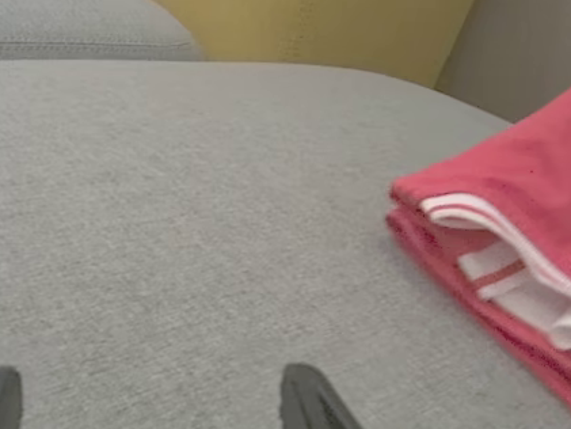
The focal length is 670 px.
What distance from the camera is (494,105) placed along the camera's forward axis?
90.6 cm

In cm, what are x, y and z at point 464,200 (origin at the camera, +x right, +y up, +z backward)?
(5.8, 0.3, -24.1)

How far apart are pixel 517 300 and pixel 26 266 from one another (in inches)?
6.42

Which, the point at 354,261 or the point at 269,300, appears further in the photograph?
the point at 354,261

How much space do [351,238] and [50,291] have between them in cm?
12.8

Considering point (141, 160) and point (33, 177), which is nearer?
point (33, 177)

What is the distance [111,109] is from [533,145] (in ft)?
0.59

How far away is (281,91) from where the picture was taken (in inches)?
17.19

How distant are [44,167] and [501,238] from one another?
161 millimetres

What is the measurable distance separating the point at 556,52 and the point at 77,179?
0.74 metres

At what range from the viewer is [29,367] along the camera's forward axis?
0.15 meters

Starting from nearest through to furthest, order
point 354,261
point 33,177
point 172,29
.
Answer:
point 33,177 < point 354,261 < point 172,29

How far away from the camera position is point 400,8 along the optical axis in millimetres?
796

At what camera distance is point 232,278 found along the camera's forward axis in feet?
0.70

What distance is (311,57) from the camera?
74.6 cm

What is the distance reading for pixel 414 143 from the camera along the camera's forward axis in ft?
1.35

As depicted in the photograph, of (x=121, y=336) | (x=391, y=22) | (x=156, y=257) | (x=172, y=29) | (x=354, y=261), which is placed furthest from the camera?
(x=391, y=22)

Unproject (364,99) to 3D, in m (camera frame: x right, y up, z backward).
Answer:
(0.049, 0.074, -0.480)

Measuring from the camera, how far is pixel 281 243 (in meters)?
0.24

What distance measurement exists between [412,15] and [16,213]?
2.250ft

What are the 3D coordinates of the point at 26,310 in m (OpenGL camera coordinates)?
(-0.068, -0.024, -0.167)

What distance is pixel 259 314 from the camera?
0.20 metres

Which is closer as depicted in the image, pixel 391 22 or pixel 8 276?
pixel 8 276
